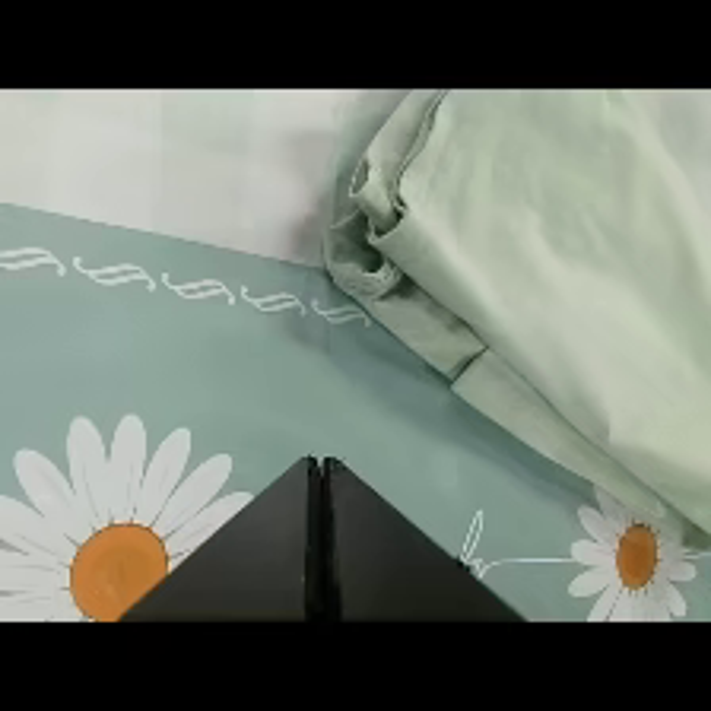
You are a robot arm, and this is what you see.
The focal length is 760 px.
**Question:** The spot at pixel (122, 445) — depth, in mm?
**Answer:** 287 millimetres

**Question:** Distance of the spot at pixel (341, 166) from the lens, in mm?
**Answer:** 341 millimetres

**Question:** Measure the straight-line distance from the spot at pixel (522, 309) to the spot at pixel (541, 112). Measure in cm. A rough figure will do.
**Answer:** 10 centimetres

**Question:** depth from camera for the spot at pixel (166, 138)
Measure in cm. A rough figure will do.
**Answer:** 30 centimetres

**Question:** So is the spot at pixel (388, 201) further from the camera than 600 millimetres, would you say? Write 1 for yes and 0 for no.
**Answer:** 0

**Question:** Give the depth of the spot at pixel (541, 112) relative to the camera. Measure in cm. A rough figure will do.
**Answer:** 38 centimetres

